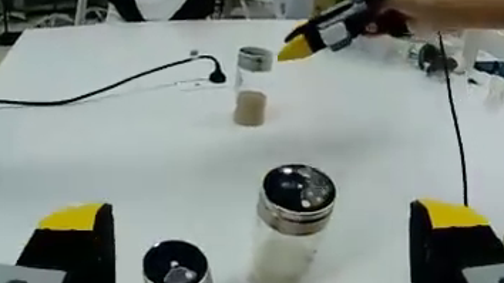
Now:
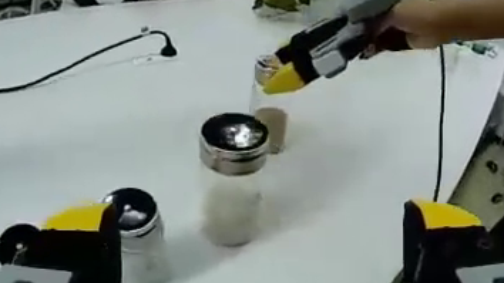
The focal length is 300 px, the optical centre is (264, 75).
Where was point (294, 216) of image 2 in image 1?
[343, 266]
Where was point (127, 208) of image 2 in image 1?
[174, 264]
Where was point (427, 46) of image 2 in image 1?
moved
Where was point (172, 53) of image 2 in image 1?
[221, 79]
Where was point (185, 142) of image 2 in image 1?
[230, 179]
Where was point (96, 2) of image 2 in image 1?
[142, 17]
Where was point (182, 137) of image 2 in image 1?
[230, 173]
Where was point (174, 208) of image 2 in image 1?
[218, 251]
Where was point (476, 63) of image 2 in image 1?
out of view
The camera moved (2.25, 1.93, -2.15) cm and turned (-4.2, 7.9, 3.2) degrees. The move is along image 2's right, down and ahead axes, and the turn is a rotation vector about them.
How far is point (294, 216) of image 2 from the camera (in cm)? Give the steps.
Same point in image 1: (343, 266)
Lens distortion: too large to triangulate
Depth: about 29.3 cm
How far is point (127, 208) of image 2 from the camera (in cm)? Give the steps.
Same point in image 1: (174, 264)
Lens distortion: too large to triangulate
Depth: about 17.4 cm
